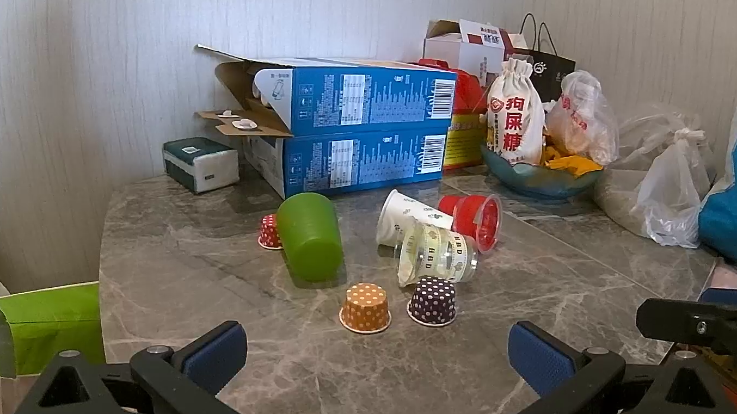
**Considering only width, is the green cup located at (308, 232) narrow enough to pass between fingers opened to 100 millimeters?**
yes

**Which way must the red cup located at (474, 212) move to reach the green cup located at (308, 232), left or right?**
left

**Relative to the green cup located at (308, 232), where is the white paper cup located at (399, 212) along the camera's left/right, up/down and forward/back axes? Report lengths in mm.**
95 right; 22 up; 55 forward

